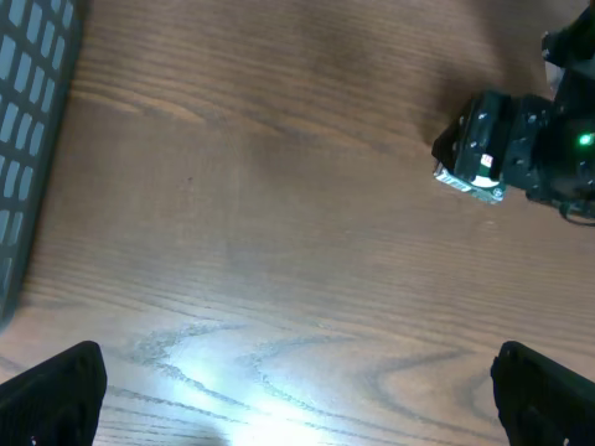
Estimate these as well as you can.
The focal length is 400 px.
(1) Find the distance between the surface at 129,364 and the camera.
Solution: 364 mm
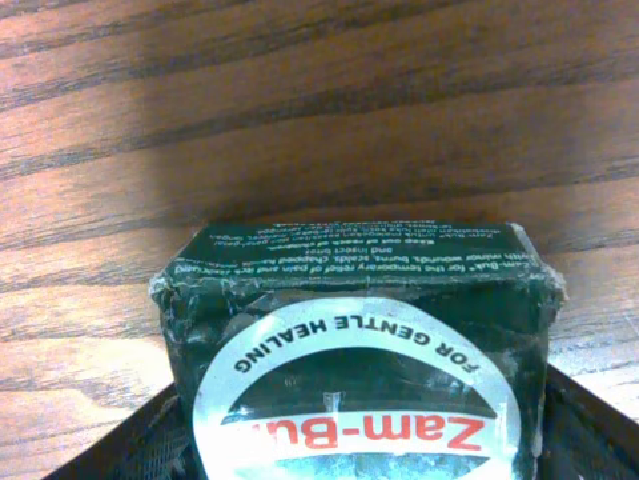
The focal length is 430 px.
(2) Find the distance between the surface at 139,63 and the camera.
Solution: 81 mm
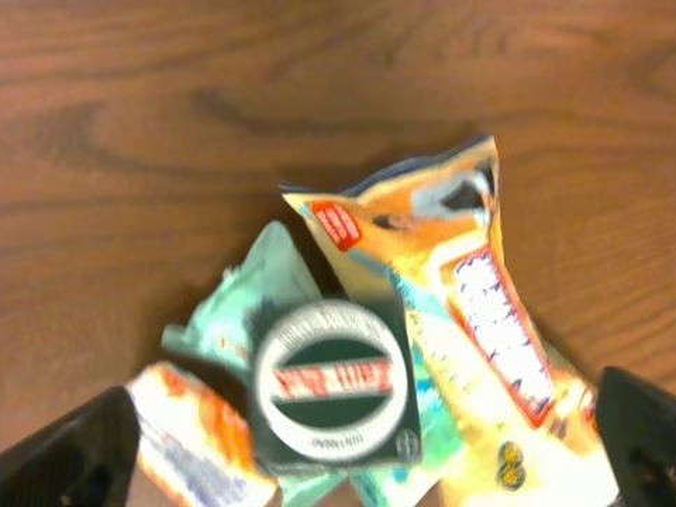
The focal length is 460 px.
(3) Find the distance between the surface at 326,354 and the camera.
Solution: 178 mm
